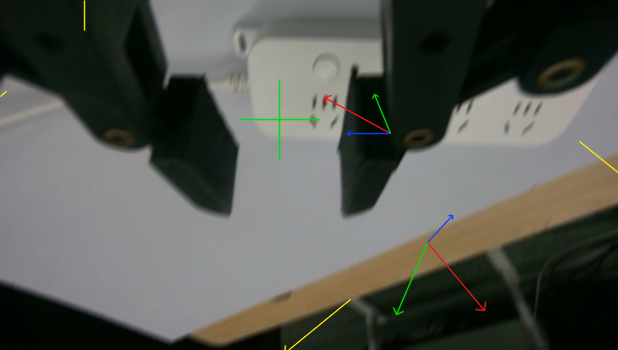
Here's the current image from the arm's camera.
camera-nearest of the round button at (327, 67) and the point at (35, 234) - The round button at (327, 67).
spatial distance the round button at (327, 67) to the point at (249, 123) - 3.6 inches.
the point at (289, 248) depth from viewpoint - 14.2 inches.
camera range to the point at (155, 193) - 12.0 inches.
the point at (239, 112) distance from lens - 9.5 inches.
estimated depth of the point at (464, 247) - 14.9 inches.
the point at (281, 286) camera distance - 16.6 inches.
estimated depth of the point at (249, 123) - 9.7 inches.
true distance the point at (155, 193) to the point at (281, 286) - 8.2 inches.
